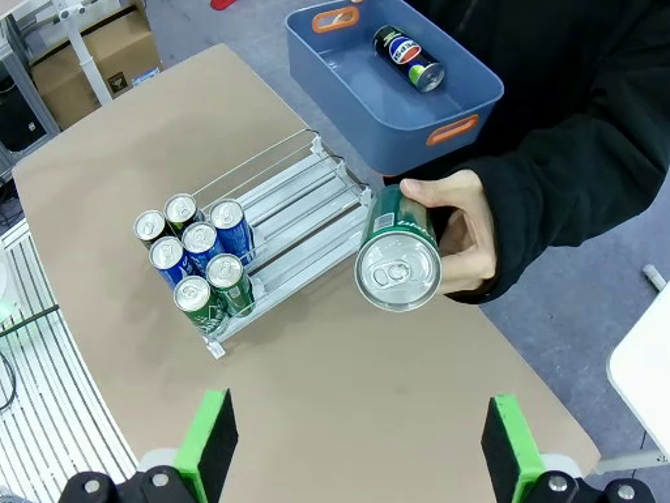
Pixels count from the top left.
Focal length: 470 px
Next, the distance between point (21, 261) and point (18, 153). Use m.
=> ~1.284 m.
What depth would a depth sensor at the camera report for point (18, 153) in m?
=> ~1.853 m.
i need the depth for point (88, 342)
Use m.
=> ~0.727 m.
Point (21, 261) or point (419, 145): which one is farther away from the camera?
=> Point (21, 261).
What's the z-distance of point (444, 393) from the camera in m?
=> ~0.690 m.
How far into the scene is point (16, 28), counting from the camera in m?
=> ~1.866 m.
